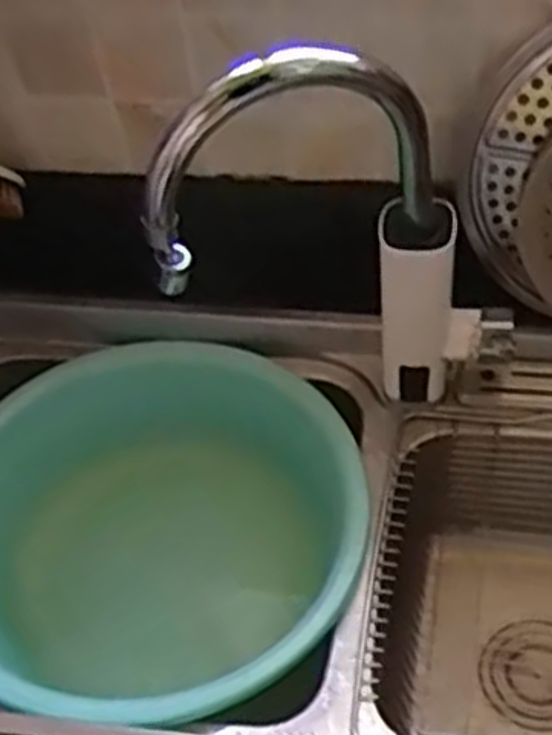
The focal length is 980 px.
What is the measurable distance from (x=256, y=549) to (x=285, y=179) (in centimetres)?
38.3

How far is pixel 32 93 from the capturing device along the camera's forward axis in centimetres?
86.0

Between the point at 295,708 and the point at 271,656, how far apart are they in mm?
44

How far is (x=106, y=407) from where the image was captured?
0.953m

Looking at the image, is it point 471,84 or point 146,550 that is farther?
point 146,550

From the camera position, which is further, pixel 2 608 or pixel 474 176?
pixel 2 608

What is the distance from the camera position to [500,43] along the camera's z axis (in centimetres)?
75.3

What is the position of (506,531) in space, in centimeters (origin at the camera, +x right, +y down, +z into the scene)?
(22.4, 15.9, 93.4)

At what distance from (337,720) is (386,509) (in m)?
0.188

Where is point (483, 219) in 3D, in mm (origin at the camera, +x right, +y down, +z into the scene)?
(177, -124, 853)

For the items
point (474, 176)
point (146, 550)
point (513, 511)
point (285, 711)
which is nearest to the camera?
point (285, 711)

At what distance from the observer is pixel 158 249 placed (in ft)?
2.248

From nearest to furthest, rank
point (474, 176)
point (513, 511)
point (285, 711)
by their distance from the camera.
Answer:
point (285, 711), point (474, 176), point (513, 511)

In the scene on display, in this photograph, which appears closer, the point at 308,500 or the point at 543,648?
the point at 543,648

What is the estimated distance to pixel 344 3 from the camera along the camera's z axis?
30.56 inches

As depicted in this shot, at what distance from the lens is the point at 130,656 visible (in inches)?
40.42

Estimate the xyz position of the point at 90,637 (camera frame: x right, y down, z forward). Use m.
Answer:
(-0.195, 0.286, 1.019)

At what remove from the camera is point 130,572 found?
1.020m

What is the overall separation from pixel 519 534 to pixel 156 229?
48.0 centimetres

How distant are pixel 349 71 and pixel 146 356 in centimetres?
38.0

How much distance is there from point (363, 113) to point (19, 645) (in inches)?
24.11

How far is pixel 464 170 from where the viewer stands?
2.738 ft

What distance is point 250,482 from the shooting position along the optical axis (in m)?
1.017
